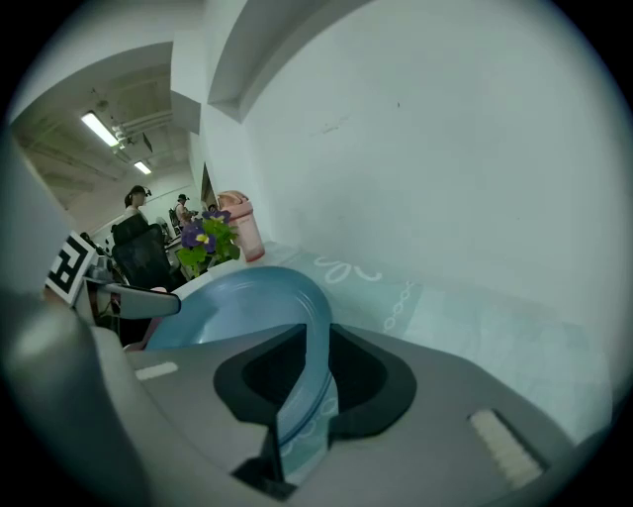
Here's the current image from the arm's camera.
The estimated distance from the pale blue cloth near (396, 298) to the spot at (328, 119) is 41.0 centimetres.
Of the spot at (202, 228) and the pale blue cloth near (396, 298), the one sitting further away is the spot at (202, 228).
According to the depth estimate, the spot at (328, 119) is 29.7 centimetres from the camera.
